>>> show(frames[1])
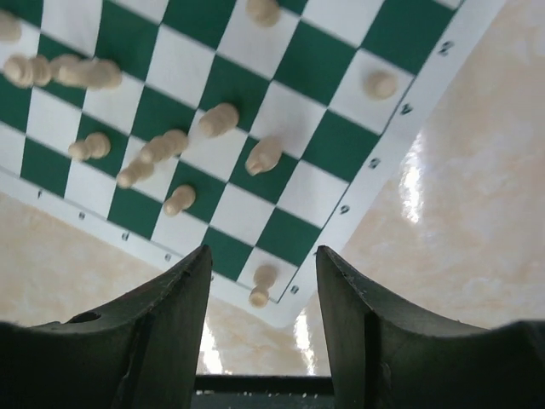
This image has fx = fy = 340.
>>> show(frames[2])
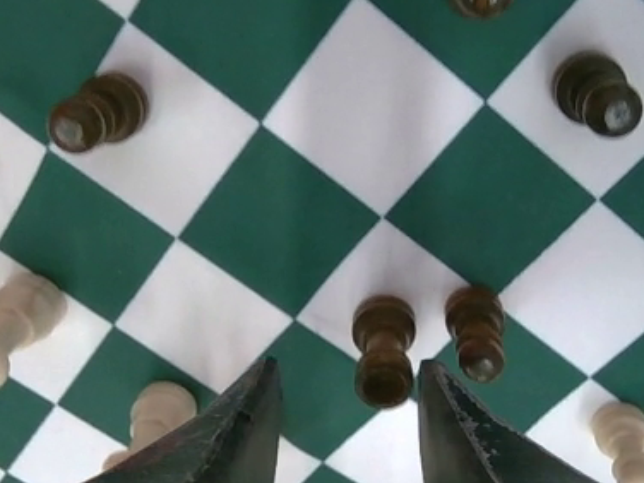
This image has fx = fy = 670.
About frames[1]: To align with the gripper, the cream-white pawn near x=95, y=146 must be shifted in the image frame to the right.
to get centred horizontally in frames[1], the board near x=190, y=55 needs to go right.
